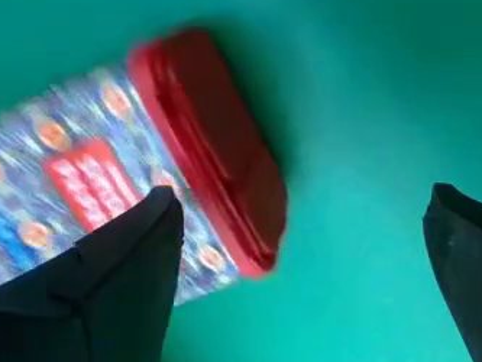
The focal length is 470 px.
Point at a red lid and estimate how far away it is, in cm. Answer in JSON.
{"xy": [178, 73], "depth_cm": 11.6}
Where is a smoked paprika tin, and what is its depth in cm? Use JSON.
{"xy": [141, 126], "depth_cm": 11.7}
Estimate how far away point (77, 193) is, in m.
0.126
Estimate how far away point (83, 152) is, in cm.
12.2
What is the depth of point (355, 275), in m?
0.173
